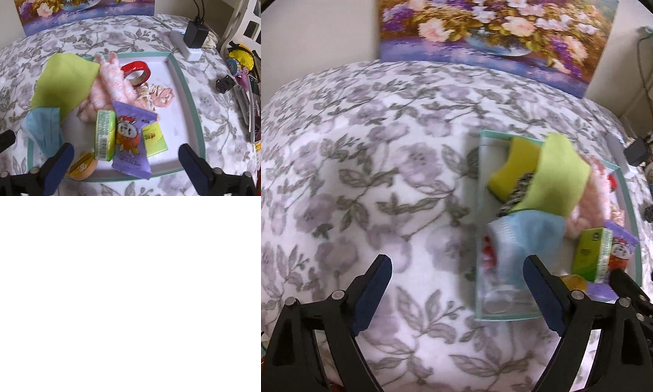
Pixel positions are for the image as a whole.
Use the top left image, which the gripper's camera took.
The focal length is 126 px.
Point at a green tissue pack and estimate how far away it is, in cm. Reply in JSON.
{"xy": [105, 134], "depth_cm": 14.9}
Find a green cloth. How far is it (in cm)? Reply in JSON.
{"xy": [65, 85], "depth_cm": 17.1}
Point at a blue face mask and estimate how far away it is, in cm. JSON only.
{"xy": [44, 128], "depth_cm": 15.2}
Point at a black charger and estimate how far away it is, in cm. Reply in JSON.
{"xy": [194, 38], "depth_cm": 23.1}
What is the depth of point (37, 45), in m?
0.348
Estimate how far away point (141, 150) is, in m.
0.139
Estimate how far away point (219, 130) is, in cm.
20.0
